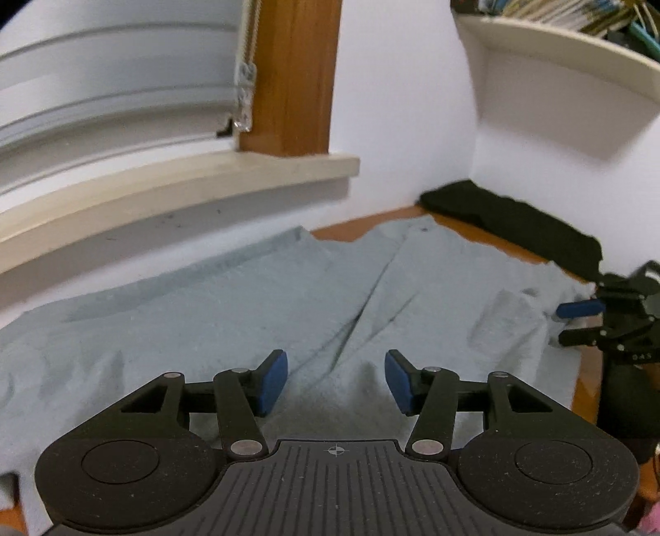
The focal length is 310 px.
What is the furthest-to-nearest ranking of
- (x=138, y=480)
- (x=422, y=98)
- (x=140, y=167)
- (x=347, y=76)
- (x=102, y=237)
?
(x=422, y=98)
(x=347, y=76)
(x=140, y=167)
(x=102, y=237)
(x=138, y=480)

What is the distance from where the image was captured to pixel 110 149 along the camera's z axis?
265mm

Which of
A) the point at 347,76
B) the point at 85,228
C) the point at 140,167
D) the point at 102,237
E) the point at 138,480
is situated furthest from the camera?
the point at 347,76

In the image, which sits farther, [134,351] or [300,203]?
[300,203]

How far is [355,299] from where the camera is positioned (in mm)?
266

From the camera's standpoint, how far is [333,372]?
0.202 meters

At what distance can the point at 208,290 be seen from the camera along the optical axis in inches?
10.46

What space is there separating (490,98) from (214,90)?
678 mm

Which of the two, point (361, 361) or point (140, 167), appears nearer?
point (361, 361)

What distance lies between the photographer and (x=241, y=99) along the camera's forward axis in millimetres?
318

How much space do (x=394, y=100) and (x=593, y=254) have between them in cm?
51.7

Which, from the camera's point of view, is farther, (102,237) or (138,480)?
(102,237)

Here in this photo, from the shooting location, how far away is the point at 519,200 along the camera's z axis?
2.226 ft

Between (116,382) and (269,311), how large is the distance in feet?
0.436

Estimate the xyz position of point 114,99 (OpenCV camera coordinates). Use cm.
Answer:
(-23.5, -19.4, 22.1)

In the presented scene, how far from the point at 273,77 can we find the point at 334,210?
0.710 feet

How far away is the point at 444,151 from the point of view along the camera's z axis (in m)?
0.614

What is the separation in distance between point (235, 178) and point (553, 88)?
77.4 cm

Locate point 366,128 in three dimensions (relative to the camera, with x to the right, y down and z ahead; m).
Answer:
(0.047, -0.239, 0.438)

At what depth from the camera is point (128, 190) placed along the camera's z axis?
0.714ft

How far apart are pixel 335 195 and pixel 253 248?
168 mm

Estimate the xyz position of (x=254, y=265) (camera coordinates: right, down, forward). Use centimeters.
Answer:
(-8.3, -1.7, 30.9)

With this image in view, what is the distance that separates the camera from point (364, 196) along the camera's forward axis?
493 mm
